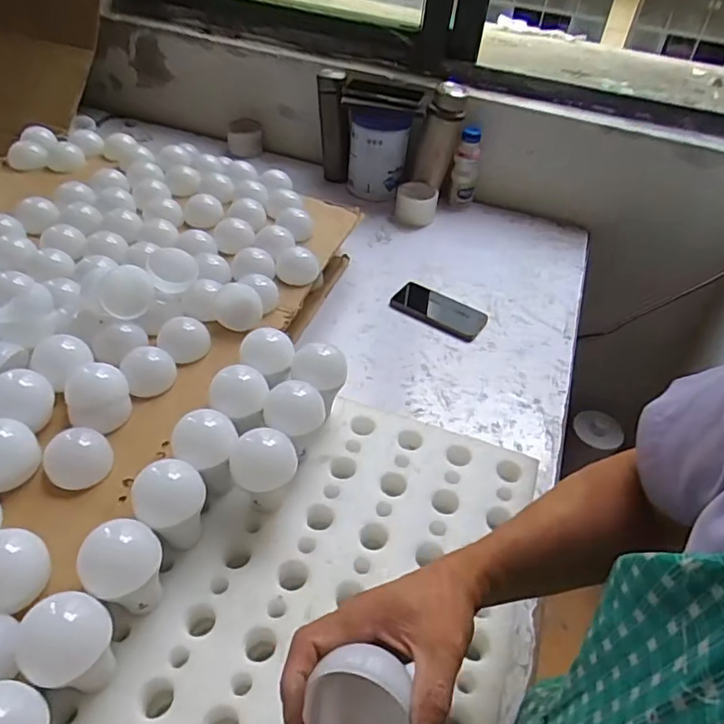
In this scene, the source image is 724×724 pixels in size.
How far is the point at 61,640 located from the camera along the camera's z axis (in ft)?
1.432

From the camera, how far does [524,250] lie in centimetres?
120.4

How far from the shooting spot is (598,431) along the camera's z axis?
4.953 feet

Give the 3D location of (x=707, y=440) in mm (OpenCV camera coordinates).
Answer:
(218, 49, 362)

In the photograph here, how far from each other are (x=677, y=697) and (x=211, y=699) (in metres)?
0.381

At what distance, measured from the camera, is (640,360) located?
4.546ft

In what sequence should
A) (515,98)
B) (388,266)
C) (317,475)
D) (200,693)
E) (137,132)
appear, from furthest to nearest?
1. (137,132)
2. (515,98)
3. (388,266)
4. (317,475)
5. (200,693)

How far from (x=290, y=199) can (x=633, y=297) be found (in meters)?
0.823

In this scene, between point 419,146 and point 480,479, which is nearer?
point 480,479

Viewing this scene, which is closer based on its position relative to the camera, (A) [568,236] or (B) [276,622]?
(B) [276,622]

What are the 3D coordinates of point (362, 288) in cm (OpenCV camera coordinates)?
(0.1, -13.9, 108.2)

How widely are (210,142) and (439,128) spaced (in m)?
0.597

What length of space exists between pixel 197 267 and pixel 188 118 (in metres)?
1.088

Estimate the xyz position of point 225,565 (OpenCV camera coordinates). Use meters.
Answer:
(-0.137, 0.204, 0.577)

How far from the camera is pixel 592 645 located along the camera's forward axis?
341 millimetres

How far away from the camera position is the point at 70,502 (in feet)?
1.907

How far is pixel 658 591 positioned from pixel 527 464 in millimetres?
405

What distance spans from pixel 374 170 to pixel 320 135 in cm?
18.1

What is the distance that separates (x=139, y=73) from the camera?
1576mm

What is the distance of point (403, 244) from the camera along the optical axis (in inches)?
47.63

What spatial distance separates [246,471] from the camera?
56.2 centimetres

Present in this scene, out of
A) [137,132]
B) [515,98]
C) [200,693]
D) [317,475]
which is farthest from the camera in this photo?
[137,132]

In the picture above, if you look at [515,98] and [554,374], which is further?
[515,98]
